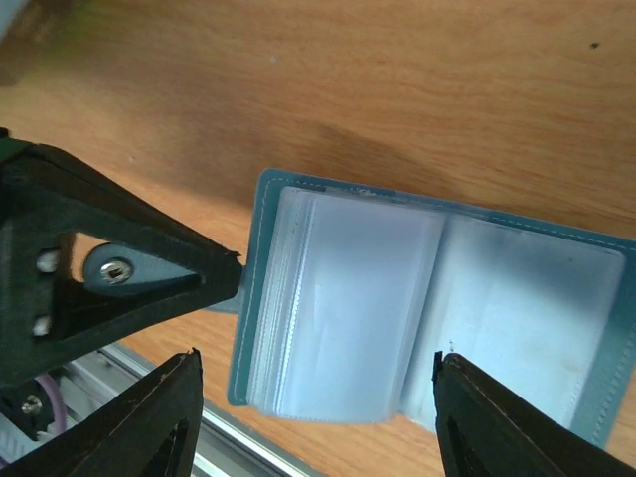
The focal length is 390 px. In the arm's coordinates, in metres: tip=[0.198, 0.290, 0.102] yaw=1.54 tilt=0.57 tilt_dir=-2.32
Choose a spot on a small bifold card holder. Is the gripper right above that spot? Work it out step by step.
Small bifold card holder: at (368, 280)
Going straight down, the gripper lands at: (392, 306)
Gap right in the image ≈ -0.007 m
Gap up in the image ≈ 0.012 m
Image right, in the arm's axes = (cos(yaw), sin(yaw)) = (cos(1.54), sin(1.54)) = (0.031, 1.000)
Image up, in the arm's axes = (-sin(yaw), cos(yaw)) = (-1.000, 0.031)
Move = gap right × image right + gap up × image up = -0.007 × (0.031, 1.000) + 0.012 × (-1.000, 0.031) = (-0.012, -0.007) m
Target = tip + move = (0.198, 0.290) + (-0.012, -0.007) = (0.186, 0.283) m
Distance to move = √((-0.012)² + (-0.007)²) = 0.014 m
Lined up (within 0.02 m)? 0.014 < 0.02, so yes
